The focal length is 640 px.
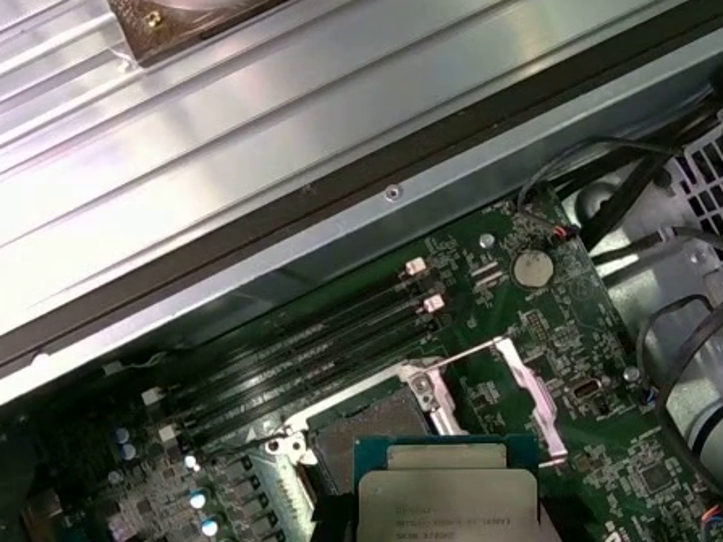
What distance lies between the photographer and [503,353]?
0.314 meters

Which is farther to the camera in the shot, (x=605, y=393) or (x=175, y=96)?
(x=175, y=96)

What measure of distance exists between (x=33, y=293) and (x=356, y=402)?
0.201 m

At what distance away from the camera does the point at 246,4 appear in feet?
1.221

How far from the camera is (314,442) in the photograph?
33.0 cm

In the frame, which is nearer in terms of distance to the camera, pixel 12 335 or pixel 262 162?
pixel 12 335

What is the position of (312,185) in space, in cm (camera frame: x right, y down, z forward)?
(-1.4, -2.5, 19.1)

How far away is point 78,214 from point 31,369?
0.685 ft

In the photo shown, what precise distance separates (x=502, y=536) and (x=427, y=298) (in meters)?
0.186

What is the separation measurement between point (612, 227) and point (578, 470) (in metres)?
0.129

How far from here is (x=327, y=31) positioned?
0.373 m

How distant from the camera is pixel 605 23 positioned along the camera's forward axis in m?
0.352

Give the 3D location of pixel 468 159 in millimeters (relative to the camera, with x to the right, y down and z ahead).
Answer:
(32, -33, 188)

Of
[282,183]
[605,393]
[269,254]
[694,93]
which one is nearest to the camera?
[269,254]

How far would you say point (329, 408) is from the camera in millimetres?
332

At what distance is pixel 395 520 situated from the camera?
14.5 centimetres

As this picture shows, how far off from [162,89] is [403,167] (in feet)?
0.799

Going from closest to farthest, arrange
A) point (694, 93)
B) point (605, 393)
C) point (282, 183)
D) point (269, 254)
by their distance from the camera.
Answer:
point (269, 254), point (694, 93), point (605, 393), point (282, 183)

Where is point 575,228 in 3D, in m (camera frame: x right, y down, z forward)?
(0.109, -0.021, 0.319)

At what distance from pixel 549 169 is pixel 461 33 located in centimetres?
11.4

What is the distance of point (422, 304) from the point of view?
1.075ft

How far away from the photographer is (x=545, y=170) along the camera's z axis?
0.979ft

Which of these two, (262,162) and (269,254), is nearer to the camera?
(269,254)
